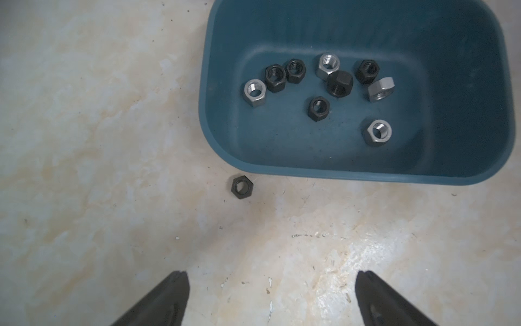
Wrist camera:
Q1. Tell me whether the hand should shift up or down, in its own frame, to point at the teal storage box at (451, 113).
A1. up

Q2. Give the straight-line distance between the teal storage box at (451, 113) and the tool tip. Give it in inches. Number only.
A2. 9.0

